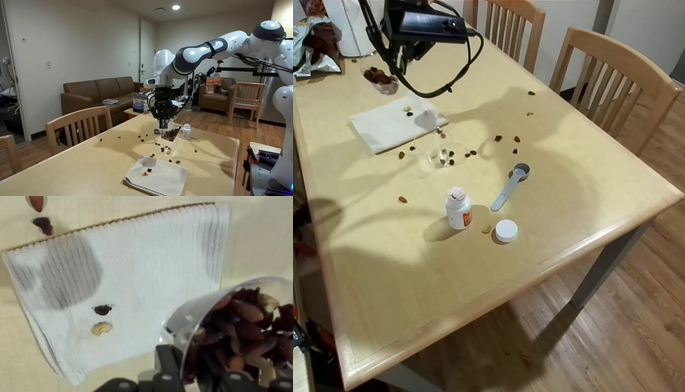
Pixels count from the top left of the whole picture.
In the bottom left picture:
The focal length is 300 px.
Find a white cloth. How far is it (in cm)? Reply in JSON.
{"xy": [151, 279], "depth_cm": 33.4}
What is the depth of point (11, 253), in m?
0.278
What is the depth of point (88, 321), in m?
0.349
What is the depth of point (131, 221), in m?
0.288
